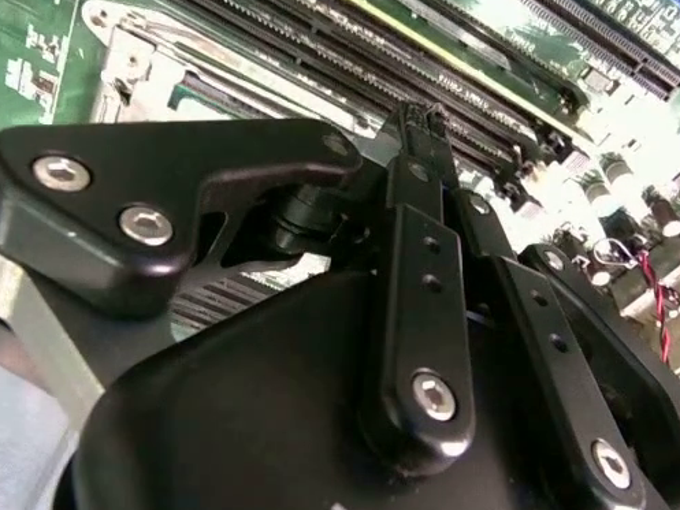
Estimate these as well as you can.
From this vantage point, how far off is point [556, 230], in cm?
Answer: 19 cm
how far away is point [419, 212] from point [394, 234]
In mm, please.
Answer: 12 mm
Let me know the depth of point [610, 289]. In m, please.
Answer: 0.20 m
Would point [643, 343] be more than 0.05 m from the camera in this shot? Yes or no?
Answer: yes
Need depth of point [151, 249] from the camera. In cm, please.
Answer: 7 cm
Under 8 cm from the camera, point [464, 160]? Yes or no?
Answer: no
